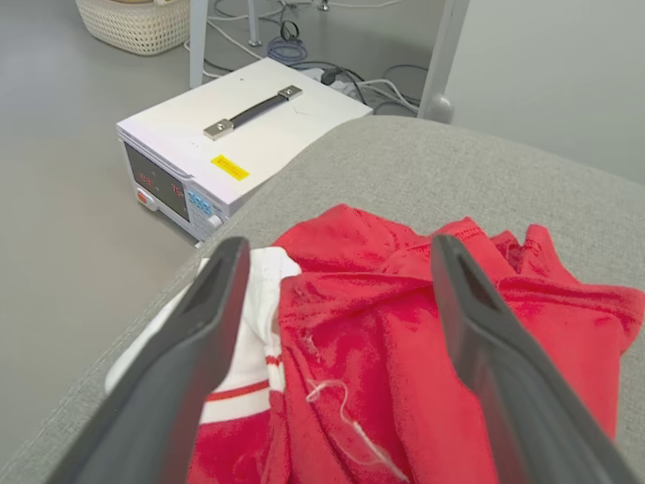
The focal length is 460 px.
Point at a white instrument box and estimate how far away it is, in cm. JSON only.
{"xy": [233, 136], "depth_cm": 69.2}
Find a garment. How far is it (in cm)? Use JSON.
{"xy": [380, 366], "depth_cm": 16.2}
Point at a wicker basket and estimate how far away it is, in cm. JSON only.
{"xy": [134, 5], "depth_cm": 107.4}
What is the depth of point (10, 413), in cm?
57.0
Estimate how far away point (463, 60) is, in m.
0.62
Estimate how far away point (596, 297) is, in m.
0.23
